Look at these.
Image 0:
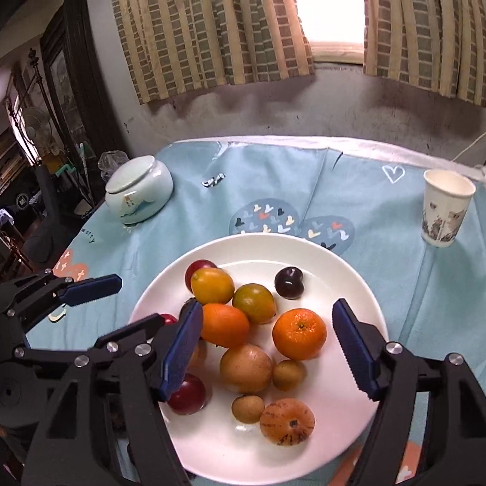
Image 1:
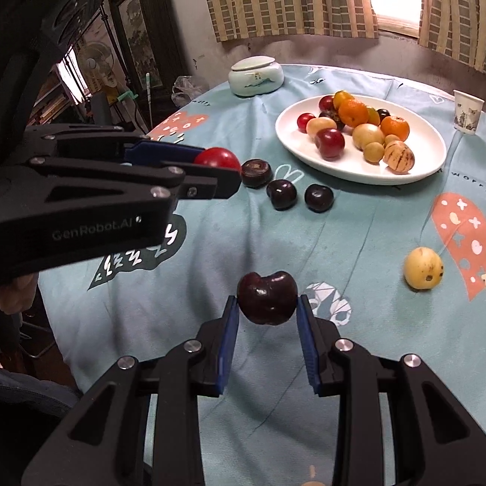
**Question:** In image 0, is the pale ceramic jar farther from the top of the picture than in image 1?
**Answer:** yes

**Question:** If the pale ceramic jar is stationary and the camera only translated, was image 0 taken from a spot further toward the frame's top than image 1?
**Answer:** yes

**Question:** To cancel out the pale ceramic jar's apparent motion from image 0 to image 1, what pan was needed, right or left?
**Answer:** right

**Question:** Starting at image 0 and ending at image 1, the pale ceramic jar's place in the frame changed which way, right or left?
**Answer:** right

